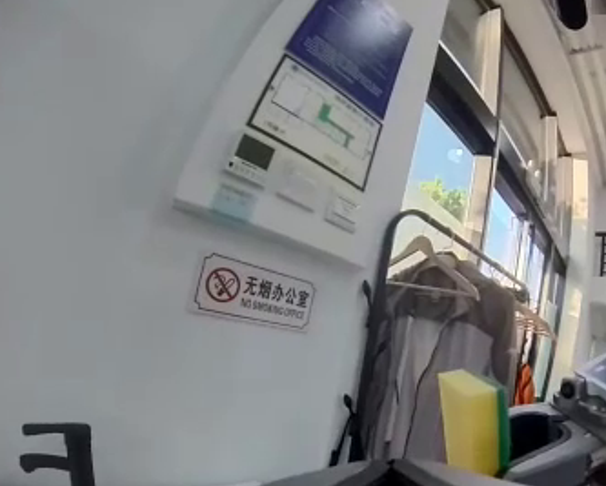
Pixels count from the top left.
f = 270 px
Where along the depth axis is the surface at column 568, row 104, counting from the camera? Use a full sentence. Measured from the camera, the surface at column 568, row 104 is 2.614 m away.
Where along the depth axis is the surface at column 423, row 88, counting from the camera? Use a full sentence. Measured from the camera, the surface at column 423, row 88 is 0.856 m away.
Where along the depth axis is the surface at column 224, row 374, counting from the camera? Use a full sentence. Measured from the camera, the surface at column 224, row 374 is 0.533 m away.
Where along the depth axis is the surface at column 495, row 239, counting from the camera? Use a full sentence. Measured from the camera, the surface at column 495, row 239 is 1.714 m away.
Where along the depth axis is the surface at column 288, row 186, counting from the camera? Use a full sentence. Measured from the camera, the surface at column 288, row 186 is 0.601 m away.
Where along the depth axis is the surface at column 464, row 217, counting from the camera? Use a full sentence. Measured from the camera, the surface at column 464, row 217 is 1.595 m away.
